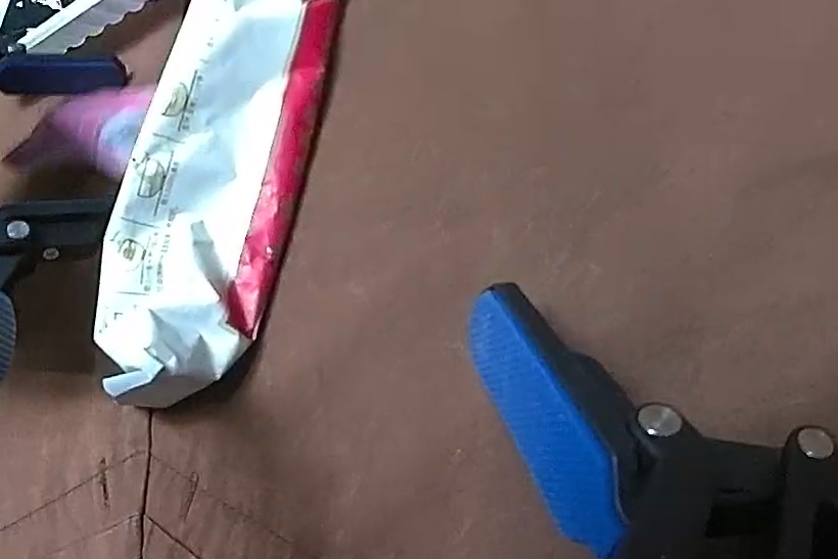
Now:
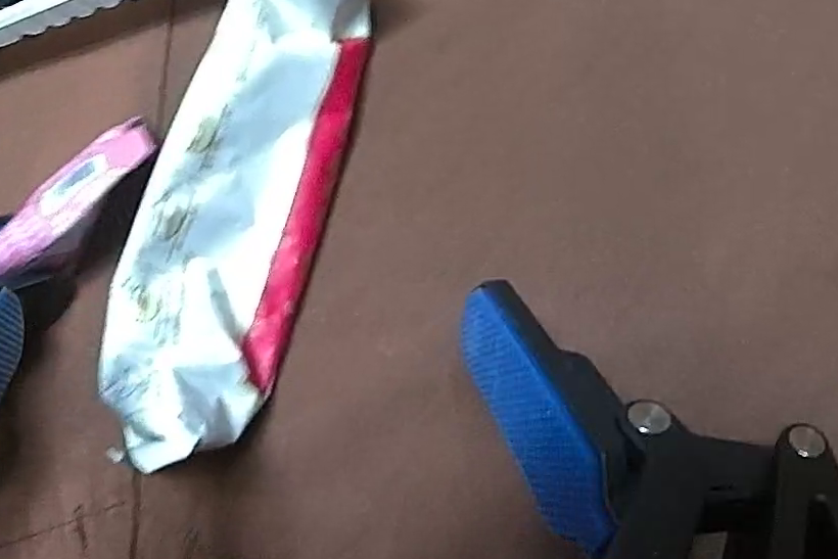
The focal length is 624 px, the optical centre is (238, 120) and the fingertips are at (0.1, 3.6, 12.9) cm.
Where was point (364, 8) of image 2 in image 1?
out of view
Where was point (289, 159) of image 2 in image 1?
[265, 115]
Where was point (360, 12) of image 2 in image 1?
out of view
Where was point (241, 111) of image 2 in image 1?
[211, 75]
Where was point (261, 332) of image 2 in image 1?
[245, 278]
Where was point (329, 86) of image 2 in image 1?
[298, 43]
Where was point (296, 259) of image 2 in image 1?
[276, 207]
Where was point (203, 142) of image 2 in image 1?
[178, 106]
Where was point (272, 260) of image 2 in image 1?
[253, 209]
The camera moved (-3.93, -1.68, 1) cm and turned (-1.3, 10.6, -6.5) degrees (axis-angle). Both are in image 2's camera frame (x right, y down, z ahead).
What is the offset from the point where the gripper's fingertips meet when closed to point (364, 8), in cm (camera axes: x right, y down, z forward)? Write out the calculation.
Same point in image 1: out of view, so can't triangulate
Depth by eye ≈ 18.6 cm
Right of the camera ≈ 3.9 cm
Down from the camera ≈ -3.4 cm
From the fingertips = (right, down, depth) - fingertips = (3.9, -3.4, 18.6) - (0.1, 3.6, 12.9) = (3.8, -7.0, 5.7) cm
Between the fingers? no
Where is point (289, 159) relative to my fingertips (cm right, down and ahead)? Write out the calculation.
Same point in image 1: (265, 115)
Lens distortion: small
Without the rotation = (265, 115) rotated by (1.3, -10.6, 6.5) degrees = (150, 97)
Parallax in x = 150 - 289 = -139 px
Pixels from centre = 150 - 238 = -88 px
Depth = (focal length × move right - pixels from centre × move ahead) / parallax = (624 × (-3.93) - (-88) × 1) / (-139) = (-2452.32 - (-88)) / (-139) = -2364.32 / (-139) = 17.0 cm
Right of the camera = (x - centre x) × depth / focal length = (289 - 238) × 17.0 / 624 = 1.4 cm
Down from the camera = (y - centre y) × depth / focal length = (159 - 120) × 17.0 / 624 = 1.1 cm
From the fingertips = (right, down, depth) - fingertips = (1.4, 1.1, 17.0) - (0.1, 3.6, 12.9) = (1.3, -2.5, 4.1) cm
Between the fingers? no
